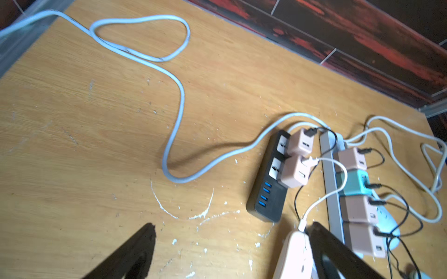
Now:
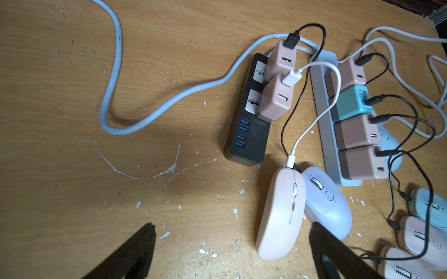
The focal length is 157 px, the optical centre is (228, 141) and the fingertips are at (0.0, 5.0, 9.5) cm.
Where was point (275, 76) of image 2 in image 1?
[296, 155]
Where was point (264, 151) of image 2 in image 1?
[281, 212]
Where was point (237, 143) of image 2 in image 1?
[260, 202]
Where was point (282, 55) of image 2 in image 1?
[303, 140]
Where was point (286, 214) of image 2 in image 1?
[296, 274]
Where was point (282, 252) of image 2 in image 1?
out of view
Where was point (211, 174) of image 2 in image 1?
[234, 224]
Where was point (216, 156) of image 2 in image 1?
[240, 208]
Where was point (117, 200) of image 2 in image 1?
[159, 234]
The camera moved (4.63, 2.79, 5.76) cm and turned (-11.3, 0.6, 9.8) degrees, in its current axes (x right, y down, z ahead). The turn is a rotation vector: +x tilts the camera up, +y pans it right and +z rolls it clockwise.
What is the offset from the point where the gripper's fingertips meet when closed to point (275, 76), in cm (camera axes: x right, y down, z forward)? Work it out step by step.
In image 1: (296, 155)
Lens distortion: small, but non-square pixels can throw off triangulation
Depth by eye ≈ 18.9 cm
Right of the camera ≈ 5.6 cm
Down from the camera ≈ -7.3 cm
Offset = (right, down, depth) − fingertips = (5.6, -7.3, 18.9) − (0.0, 5.0, 9.5) = (5.6, -12.3, 9.4) cm
Between the fingers? no
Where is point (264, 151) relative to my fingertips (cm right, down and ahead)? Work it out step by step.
In image 1: (281, 212)
Lens distortion: small
Without the rotation = (281, 212) rotated by (11.3, -0.6, -9.8) degrees = (284, 168)
Disparity in x = 284 − 264 = 20 px
Pixels from centre = 284 − 228 = 56 px
Depth = (focal length × move right − pixels from centre × move ahead) ÷ disparity = (157 × 4.63 − 56 × 5.76) ÷ 20 = (726.91 − 322.56) ÷ 20 = 404.35 ÷ 20 = 20.2 cm
Right of the camera ≈ 4.5 cm
Down from the camera ≈ 1.2 cm
Offset = (right, down, depth) − fingertips = (4.5, 1.2, 20.2) − (0.0, 5.0, 9.5) = (4.5, -3.8, 10.7) cm
Between the fingers? no
